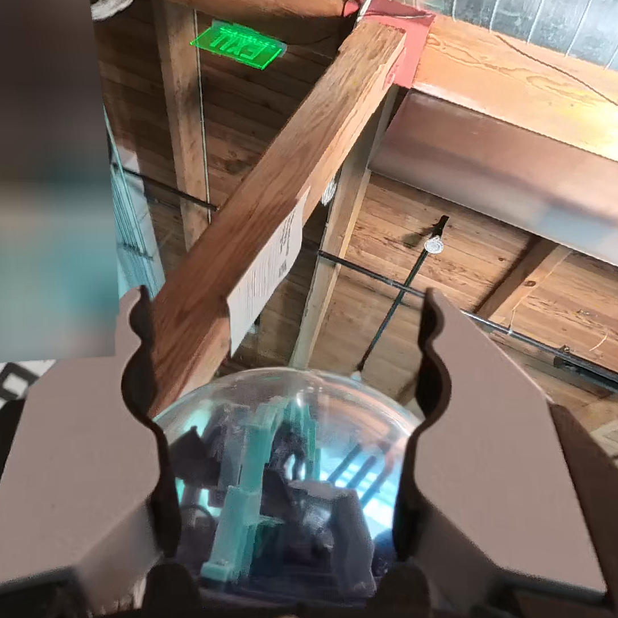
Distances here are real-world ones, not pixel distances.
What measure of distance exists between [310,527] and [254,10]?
2226 millimetres

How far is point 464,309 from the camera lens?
367.4 centimetres

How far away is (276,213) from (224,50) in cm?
129.5

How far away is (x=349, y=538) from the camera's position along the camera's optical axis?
0.14 meters

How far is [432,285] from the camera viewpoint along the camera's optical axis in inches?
141.58

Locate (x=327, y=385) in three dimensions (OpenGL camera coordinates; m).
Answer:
(0.007, -0.031, -0.178)

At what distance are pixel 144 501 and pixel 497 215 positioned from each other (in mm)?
1725

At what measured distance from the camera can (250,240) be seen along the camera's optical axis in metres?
1.16

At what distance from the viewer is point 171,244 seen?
4596 millimetres

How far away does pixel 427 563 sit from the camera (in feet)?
0.23

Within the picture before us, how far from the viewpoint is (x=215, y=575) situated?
131mm

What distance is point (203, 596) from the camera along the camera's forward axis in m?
0.13

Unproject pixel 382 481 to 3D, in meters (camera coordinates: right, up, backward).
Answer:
(0.025, -0.059, -0.154)

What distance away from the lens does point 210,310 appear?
1033mm

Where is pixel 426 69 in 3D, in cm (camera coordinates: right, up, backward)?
(45.4, 93.5, -186.3)
